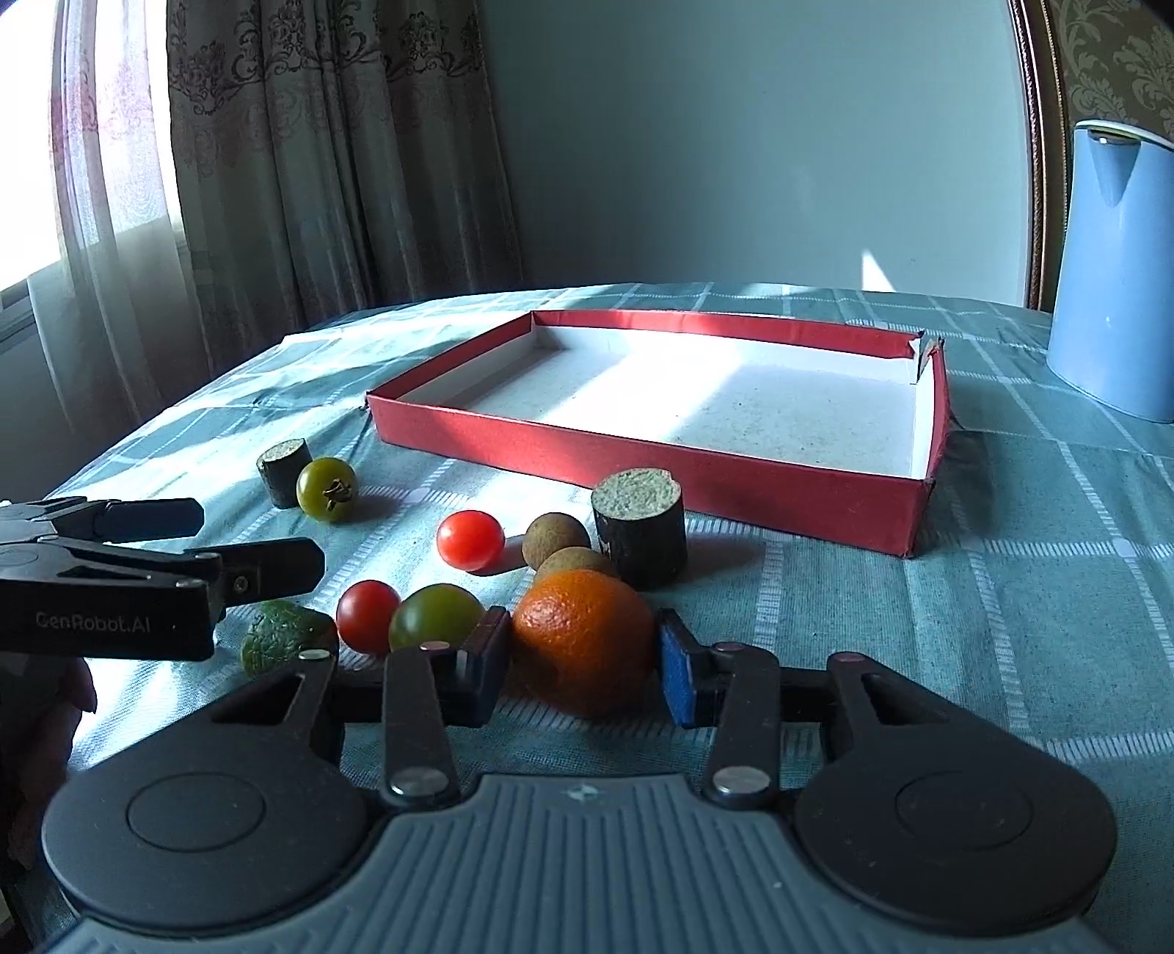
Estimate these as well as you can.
Question: If the green tomato at pixel [434, 617] were pushed straight away from the dark cylinder at pixel [640, 525], which way would it move from the camera's view, right or left?
Answer: Left.

Question: If the camera's view of one object were obstructed by the other after lining them up, which would be doing the obstructing, the orange at pixel [584, 639] or the dark cylinder at pixel [640, 525]?
Answer: The orange.

Question: To stack the dark cylinder at pixel [640, 525] on top of the green tomato at pixel [434, 617], which way across the picture must the dark cylinder at pixel [640, 525] be moved, right or left?
Answer: Left.

Question: Relative to the orange at pixel [584, 639], does the dark cylinder at pixel [640, 525] belong to the background or the foreground of the shot?
Answer: The background.

